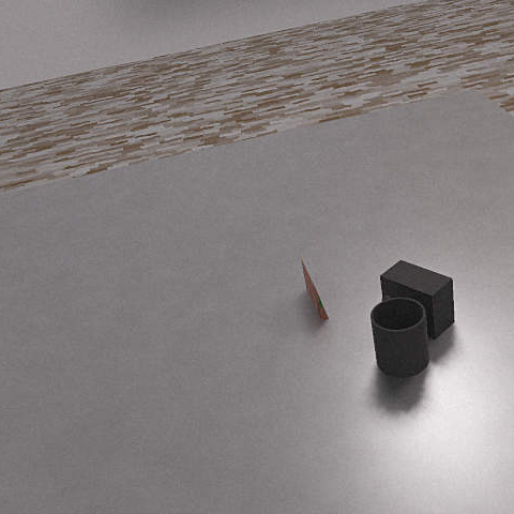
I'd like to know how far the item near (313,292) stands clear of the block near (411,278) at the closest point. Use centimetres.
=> 8.3
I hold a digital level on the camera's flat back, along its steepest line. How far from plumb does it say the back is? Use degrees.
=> 31
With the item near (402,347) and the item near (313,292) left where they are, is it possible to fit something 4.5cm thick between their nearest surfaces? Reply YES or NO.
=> YES
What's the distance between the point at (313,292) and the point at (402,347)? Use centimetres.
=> 20.6
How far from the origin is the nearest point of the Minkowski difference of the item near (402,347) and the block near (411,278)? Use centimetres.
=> 1.3
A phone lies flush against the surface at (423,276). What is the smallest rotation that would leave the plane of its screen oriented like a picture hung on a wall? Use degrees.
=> 90
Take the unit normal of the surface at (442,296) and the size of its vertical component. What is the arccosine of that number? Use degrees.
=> 89
